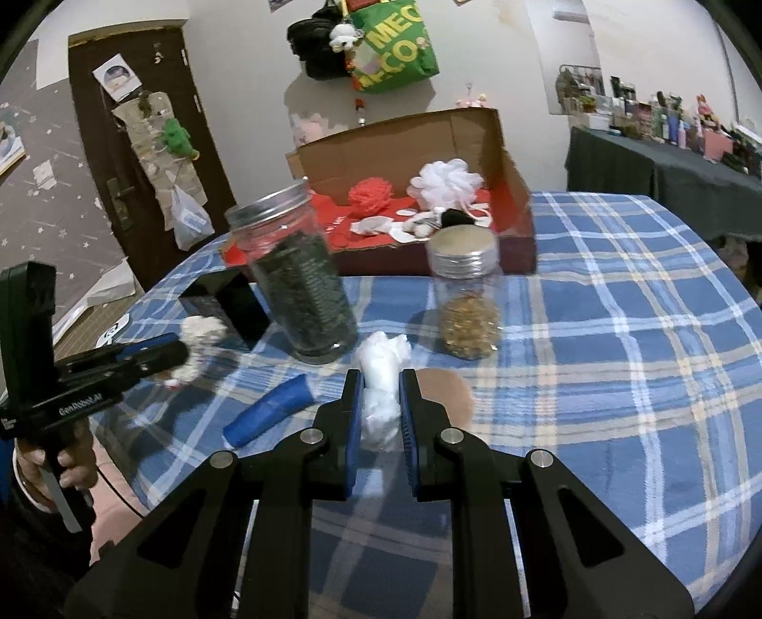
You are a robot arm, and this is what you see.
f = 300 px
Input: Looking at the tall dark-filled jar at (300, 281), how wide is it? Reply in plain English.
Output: The width across the tall dark-filled jar at (300, 281) works out to 53 mm.
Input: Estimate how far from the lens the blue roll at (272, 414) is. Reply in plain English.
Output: The camera is separated from the blue roll at (272, 414) by 174 mm.
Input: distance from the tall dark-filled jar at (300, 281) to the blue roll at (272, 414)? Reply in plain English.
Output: A string stretched from the tall dark-filled jar at (300, 281) to the blue roll at (272, 414) would measure 89 mm.
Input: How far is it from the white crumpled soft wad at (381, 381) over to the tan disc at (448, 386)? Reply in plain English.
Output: A string stretched from the white crumpled soft wad at (381, 381) to the tan disc at (448, 386) would measure 65 mm.
